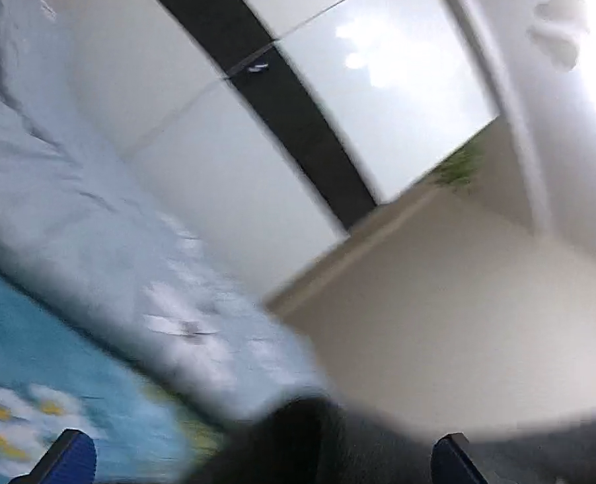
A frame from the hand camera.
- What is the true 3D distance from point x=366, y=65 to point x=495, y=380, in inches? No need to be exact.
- 77 inches or so.
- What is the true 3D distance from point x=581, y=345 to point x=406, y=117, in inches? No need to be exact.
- 68 inches or so.
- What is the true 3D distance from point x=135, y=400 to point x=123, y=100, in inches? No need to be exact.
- 56 inches or so.
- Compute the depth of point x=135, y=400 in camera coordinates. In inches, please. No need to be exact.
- Maybe 19 inches.
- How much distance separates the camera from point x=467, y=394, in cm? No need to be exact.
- I'd say 226 centimeters.
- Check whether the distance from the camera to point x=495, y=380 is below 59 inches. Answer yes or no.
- no
